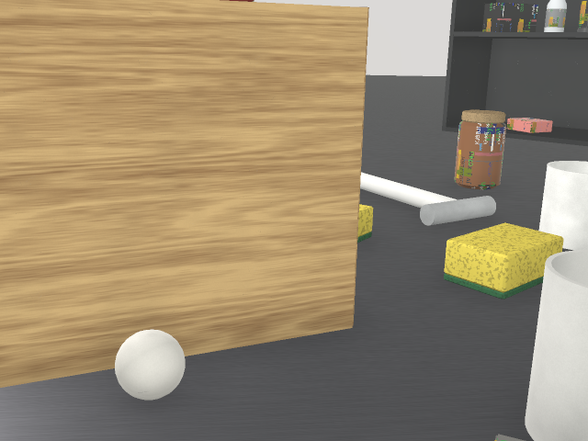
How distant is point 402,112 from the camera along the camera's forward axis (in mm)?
2211

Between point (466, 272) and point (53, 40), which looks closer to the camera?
point (53, 40)

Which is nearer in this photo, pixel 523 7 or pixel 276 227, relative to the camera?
pixel 276 227

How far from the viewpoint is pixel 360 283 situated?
0.606 meters

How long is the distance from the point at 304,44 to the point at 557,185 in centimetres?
41.7

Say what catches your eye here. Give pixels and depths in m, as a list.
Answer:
- hammer [421,197]: 0.876 m
- sponge [500,259]: 0.569 m

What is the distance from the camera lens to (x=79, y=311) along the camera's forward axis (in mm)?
419

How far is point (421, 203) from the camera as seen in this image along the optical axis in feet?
2.875

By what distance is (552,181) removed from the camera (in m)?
0.731

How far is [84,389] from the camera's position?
412 millimetres

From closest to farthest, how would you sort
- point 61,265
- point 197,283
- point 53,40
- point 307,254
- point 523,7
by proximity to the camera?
point 53,40 < point 61,265 < point 197,283 < point 307,254 < point 523,7

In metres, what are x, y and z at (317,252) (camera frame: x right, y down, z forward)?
(0.017, 0.024, 0.479)

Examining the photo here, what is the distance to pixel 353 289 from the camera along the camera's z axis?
0.501m

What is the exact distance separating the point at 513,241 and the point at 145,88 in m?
0.379

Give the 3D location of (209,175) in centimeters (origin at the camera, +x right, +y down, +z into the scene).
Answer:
(-5.7, -3.0, 43.1)

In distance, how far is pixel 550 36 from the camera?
1522 millimetres

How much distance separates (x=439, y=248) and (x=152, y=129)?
408 millimetres

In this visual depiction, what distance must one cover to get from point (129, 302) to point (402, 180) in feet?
2.370
